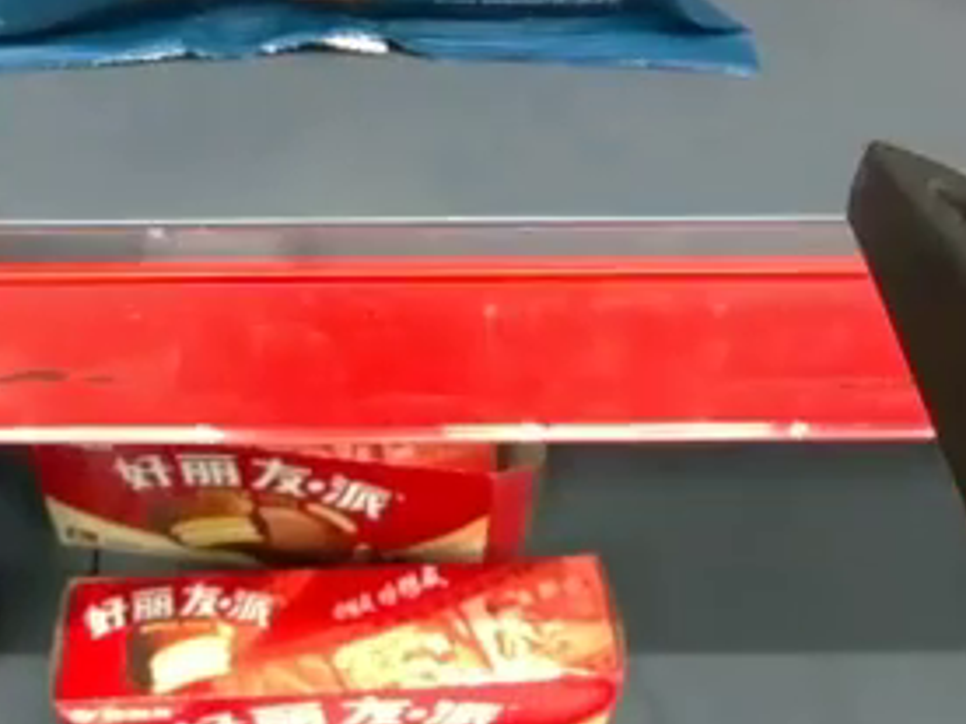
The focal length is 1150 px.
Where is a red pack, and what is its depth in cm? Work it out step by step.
Position in the image: (369, 676)
Edge pixels: (57, 693), (620, 669)
Apparent size = √((620 - 57)² + (693 - 669)²) = 564 px
Physical size ≈ 24.7 cm
Depth = focal length · physical size / apparent size = 1150 · 24.7 / 564 = 50.4 cm
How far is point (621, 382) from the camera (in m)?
0.253
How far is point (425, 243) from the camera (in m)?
0.245
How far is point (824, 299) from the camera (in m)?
0.245
